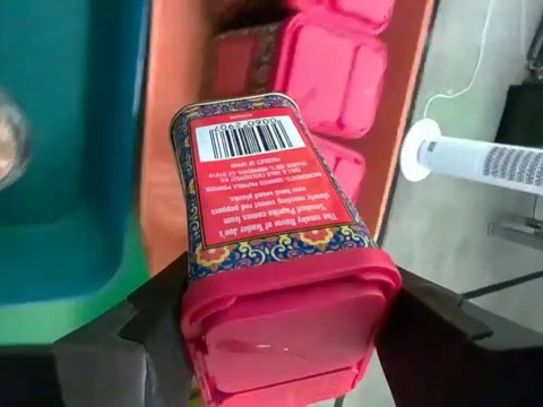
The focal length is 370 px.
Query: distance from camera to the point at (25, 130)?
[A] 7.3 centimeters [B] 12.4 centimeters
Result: [B]
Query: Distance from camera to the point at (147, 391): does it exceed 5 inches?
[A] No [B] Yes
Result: [A]
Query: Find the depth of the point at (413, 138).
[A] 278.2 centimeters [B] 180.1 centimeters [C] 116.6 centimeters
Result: [B]
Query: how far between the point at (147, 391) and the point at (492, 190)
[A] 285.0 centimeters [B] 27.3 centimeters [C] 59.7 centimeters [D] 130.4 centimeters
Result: [A]
